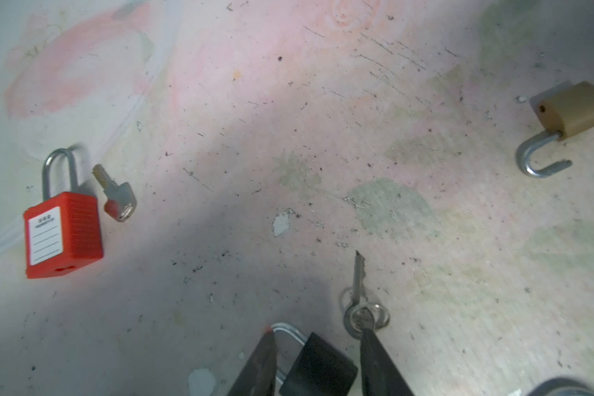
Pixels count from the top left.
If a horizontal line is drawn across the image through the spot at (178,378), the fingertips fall above it.
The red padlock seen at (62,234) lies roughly 17.9 cm from the fingertips.
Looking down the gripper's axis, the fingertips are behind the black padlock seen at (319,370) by 0.9 cm.
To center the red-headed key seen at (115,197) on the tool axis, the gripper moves 14.4 cm left and 1.4 cm up.
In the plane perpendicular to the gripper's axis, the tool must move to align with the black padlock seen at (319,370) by 0.3 cm right and 3.3 cm down.
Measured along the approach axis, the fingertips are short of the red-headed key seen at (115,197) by 9.8 cm.
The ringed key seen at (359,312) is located 4.1 cm from the end effector's fingertips.
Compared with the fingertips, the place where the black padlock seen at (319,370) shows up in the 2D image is lower.
